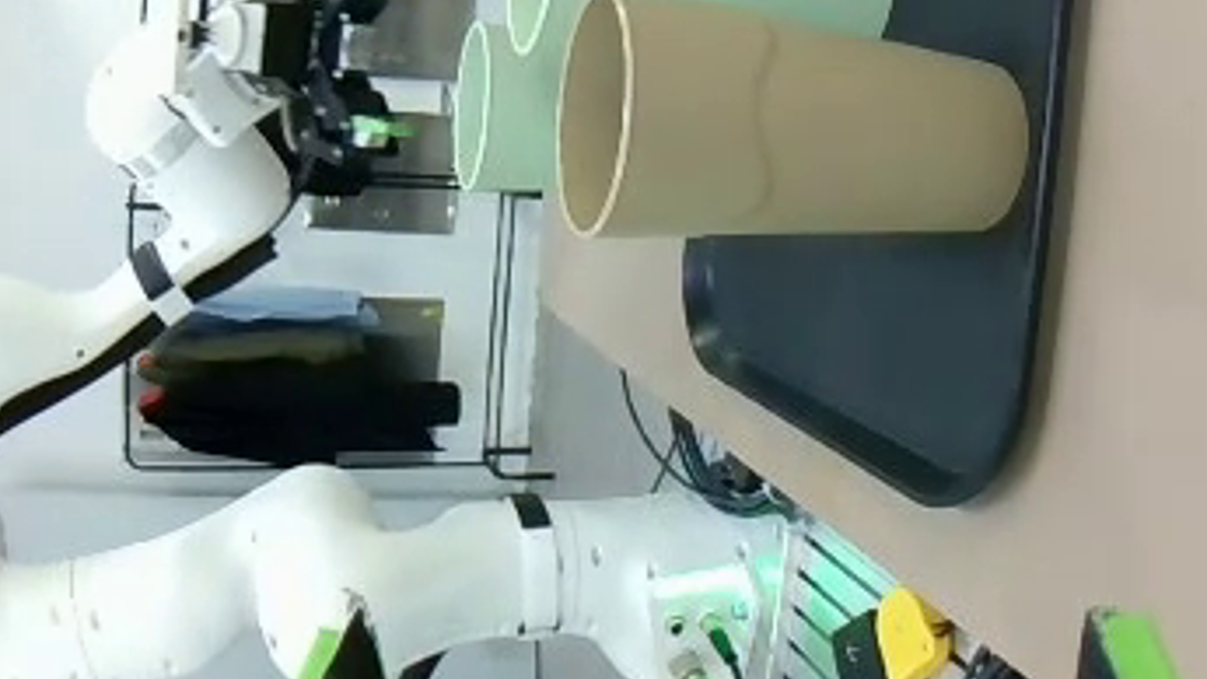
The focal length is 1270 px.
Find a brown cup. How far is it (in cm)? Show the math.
Location: (788, 159)
Endpoints: (788, 26), (788, 232)
Apparent span = 232 - 26 = 206 px
True span: about 7.1 cm
Distance from the camera = focal length * true span / apparent span = 1270 * 7.1 / 206 = 43.8 cm
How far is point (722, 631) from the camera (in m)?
0.965
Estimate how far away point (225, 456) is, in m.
4.141
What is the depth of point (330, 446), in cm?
419.7
